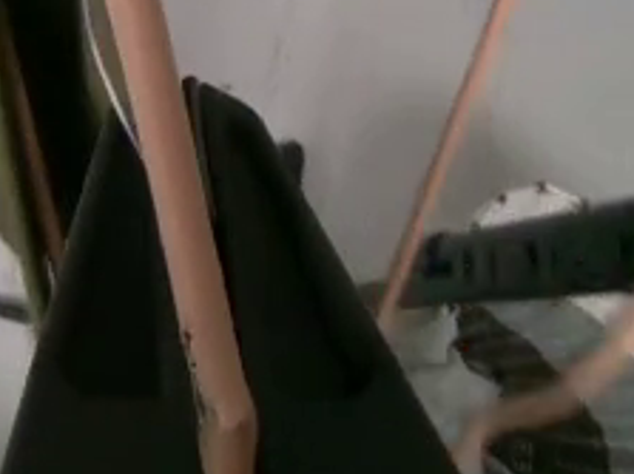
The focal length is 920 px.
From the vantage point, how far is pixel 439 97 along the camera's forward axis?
1228 mm

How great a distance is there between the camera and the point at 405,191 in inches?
47.15

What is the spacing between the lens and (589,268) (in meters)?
0.480

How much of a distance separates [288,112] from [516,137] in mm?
299

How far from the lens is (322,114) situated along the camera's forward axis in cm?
117.6

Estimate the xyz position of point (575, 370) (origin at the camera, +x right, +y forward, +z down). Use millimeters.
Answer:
(246, 1005, 128)

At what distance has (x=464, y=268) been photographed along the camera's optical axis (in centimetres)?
60.9

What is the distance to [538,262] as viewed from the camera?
52.5cm

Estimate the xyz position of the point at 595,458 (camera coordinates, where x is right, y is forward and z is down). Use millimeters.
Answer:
(277, 1065, 225)

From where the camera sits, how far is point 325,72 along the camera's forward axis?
1184mm

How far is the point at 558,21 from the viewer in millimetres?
1296

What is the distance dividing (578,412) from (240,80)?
1.723 feet

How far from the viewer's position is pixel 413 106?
1.214 metres

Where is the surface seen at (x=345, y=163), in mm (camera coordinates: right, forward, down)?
(31, 1176, -94)
